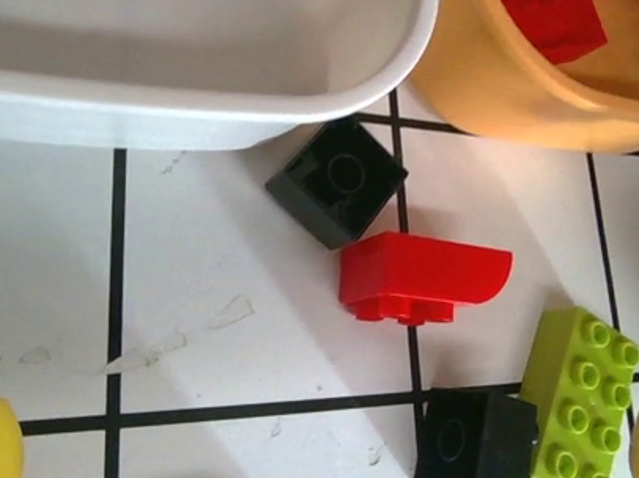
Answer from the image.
Of the red lego near 409,279 or the lime-green lego near 581,364, which would a right-moving sweep hit last?
=> the lime-green lego
Laying a cloth over one half of the frame, left or right, which half leaves the part of the white tray near 103,38 covered?
=> left
What sign is the white tray near 103,38's horizontal offset from centre if rightward counts as positive, negative or positive?
=> negative
If the lime-green lego near 581,364 tows the red lego near 409,279 behind it, which way is the pair heading in the image, right or left?
=> right
